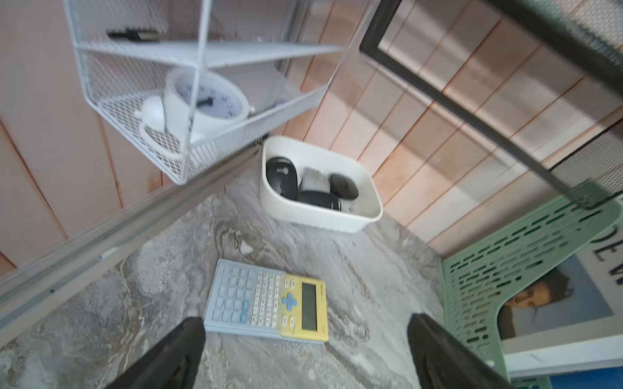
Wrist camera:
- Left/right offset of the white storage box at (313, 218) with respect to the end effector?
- 1.4 centimetres right.
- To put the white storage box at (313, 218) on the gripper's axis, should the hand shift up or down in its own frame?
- Down.
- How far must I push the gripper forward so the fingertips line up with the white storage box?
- 26.9 centimetres.
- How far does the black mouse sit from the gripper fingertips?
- 30.0 centimetres.
